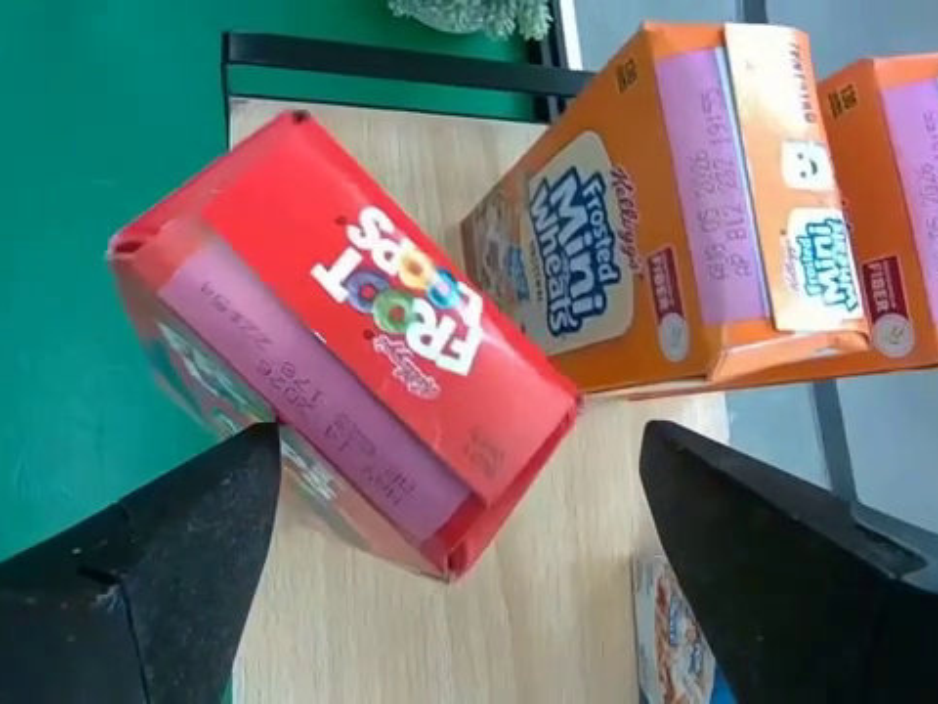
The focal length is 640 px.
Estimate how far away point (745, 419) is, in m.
1.377
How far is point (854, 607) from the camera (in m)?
0.062
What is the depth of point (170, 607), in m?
0.069
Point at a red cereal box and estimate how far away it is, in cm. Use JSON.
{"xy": [342, 392], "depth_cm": 10.1}
